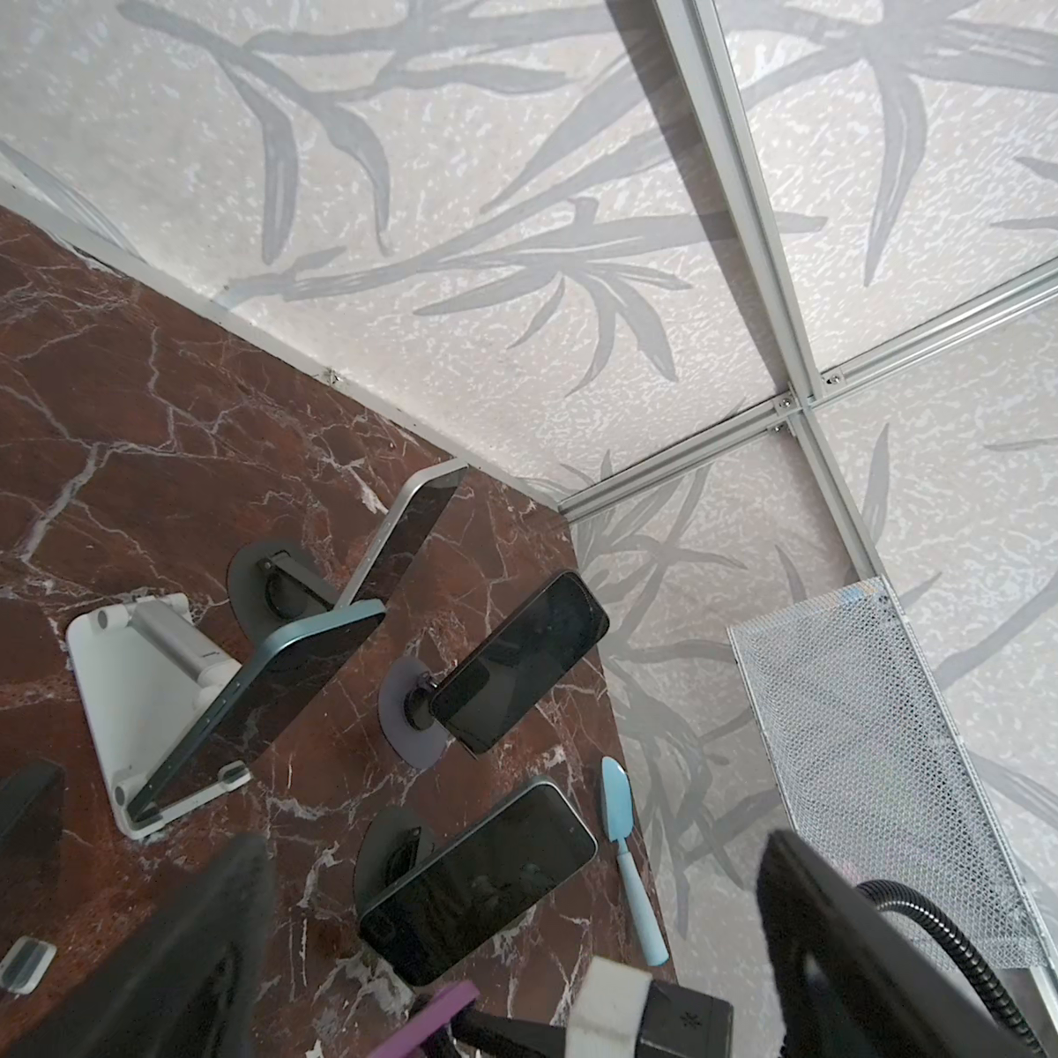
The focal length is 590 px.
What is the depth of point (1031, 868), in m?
0.61
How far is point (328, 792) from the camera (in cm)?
40.3
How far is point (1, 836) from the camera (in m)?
0.15
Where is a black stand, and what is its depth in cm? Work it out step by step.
Position in the image: (398, 843)
Edge pixels: (354, 879), (419, 819)
Size in the image = sqrt((419 - 354)^2 + (879 - 819)^2) = 88 px
Actual size ≈ 6.4 cm
Depth = focal length * actual size / size in the image = 590 * 6.4 / 88 = 42.9 cm
